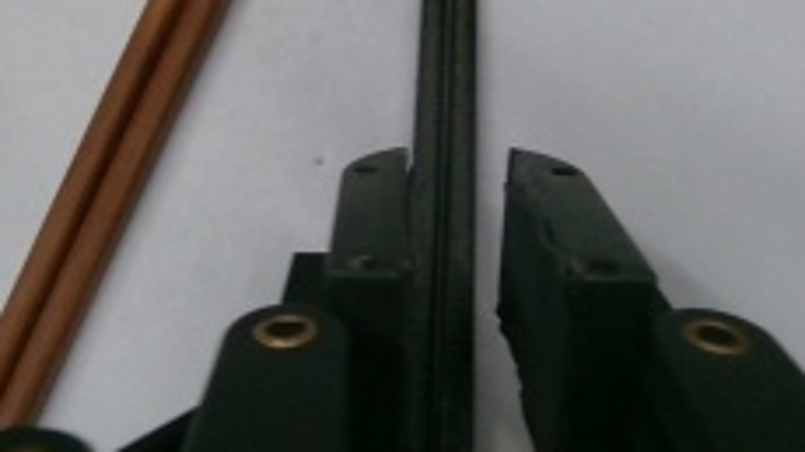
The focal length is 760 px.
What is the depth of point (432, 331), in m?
0.101
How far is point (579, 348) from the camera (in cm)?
7.3
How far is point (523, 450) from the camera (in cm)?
9.5
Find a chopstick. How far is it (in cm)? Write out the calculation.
Pixel: (152, 78)
Edges: (111, 83), (177, 114)
Size in the image = √((177 − 111)² + (114 − 83)²) = 73 px
Physical size ≈ 1.4 cm
Distance = focal length × physical size ÷ size in the image = 760 × 1.4 ÷ 73 = 14.6 cm
